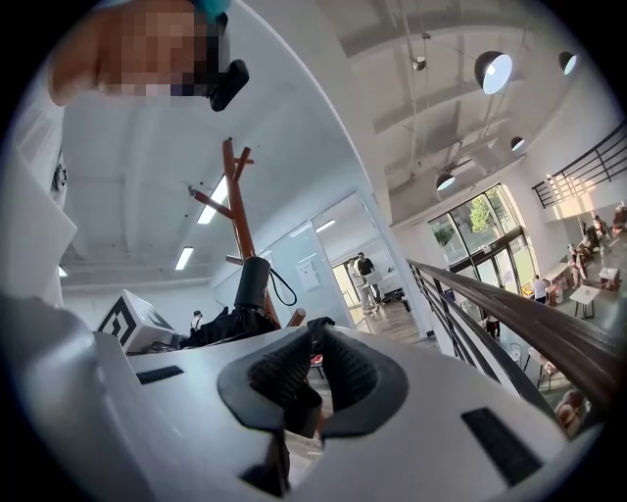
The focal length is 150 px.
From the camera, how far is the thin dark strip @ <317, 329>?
about 6.1 feet

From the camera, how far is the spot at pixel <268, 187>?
about 9.8 feet

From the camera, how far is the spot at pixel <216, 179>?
about 7.7 feet

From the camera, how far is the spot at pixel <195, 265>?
about 13.8 feet

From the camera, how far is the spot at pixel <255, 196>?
about 9.8 feet

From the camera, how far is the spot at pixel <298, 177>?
about 9.0 feet

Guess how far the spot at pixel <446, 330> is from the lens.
about 4.1 feet

